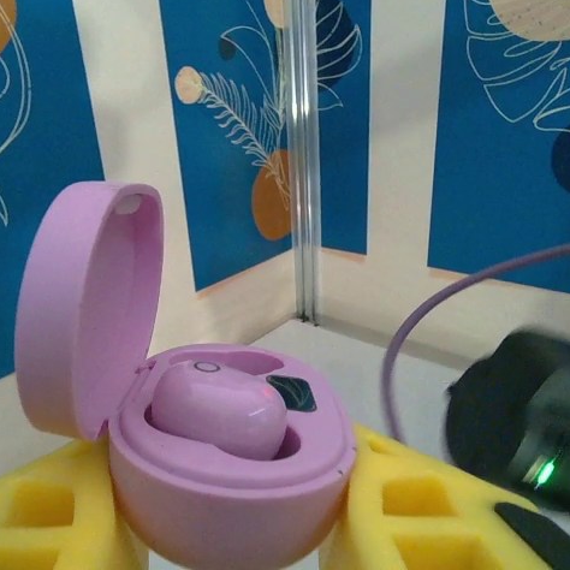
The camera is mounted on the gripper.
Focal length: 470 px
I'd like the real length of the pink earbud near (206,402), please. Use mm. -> Approximately 20 mm.
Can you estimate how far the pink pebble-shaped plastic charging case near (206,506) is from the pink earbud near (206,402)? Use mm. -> About 14 mm.
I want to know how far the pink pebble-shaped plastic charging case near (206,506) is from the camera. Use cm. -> Around 5.9 cm.
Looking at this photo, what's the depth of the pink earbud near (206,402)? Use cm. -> 6.8 cm from the camera.
